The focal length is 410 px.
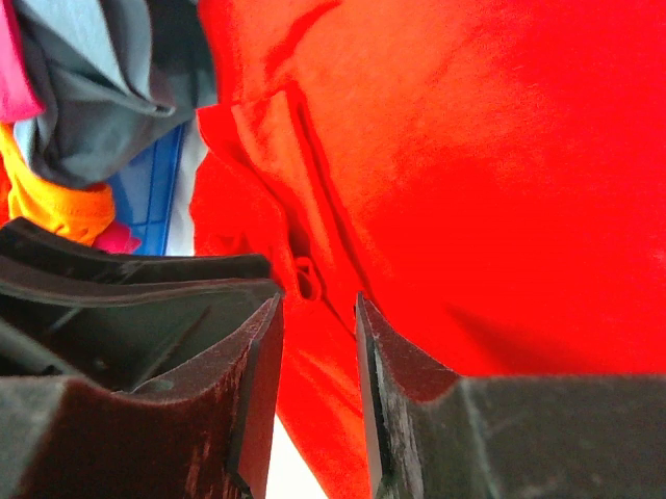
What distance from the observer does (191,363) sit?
8.9 centimetres

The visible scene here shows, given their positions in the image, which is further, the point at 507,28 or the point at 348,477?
the point at 348,477

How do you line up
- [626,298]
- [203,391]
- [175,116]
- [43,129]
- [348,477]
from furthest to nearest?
[175,116]
[43,129]
[348,477]
[626,298]
[203,391]

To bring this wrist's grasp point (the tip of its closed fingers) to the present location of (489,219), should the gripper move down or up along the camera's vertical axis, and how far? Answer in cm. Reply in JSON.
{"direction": "up", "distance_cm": 3.0}

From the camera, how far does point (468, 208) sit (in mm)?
138

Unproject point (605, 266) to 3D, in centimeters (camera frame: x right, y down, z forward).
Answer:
(7.4, 0.4, 11.0)

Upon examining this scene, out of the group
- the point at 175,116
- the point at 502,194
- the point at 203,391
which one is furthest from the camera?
the point at 175,116

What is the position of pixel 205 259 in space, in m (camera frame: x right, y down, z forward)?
(-0.067, 0.004, 0.209)

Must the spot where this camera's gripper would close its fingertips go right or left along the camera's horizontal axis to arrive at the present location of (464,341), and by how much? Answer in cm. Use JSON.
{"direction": "right", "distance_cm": 5.3}

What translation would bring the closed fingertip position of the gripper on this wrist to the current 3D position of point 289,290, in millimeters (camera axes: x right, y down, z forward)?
(-18, 1, 68)

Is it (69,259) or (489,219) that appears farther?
(69,259)

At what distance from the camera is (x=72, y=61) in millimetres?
227

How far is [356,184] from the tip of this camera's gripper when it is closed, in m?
0.06

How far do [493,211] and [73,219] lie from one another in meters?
0.27

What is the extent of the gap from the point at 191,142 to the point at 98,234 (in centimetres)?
9.7

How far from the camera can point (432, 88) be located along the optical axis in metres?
0.14

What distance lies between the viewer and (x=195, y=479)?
0.06m

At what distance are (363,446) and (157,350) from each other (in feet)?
0.35

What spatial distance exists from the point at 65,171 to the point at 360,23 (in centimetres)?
21.9

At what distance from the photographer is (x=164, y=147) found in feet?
1.07

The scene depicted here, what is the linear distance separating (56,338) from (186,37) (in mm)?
193

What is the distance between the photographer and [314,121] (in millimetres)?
192

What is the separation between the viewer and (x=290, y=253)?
0.22 metres

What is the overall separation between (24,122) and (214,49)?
12.2 centimetres

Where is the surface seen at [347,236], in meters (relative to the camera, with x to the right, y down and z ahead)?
(0.005, -0.007, 0.188)

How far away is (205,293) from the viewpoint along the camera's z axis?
0.18 m

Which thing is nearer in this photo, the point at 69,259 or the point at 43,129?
the point at 69,259
